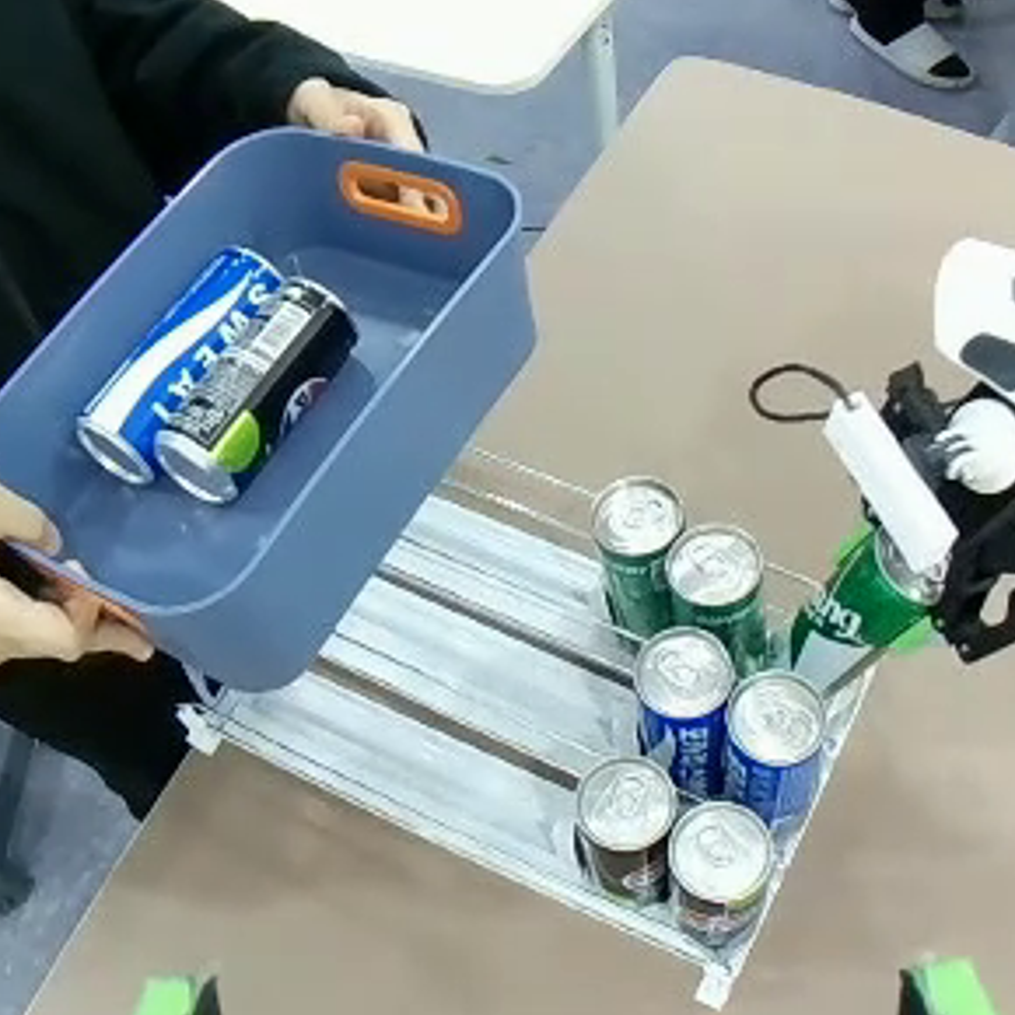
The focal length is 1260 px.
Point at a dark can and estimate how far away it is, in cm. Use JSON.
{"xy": [267, 379], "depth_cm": 59.3}
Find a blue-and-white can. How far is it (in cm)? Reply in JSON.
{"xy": [215, 313], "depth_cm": 61.0}
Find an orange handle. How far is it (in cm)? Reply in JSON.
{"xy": [376, 190], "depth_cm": 64.4}
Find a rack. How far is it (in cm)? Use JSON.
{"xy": [456, 712], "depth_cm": 78.9}
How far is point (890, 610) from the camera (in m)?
0.628
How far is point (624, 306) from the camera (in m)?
0.944
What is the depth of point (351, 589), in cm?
59.8
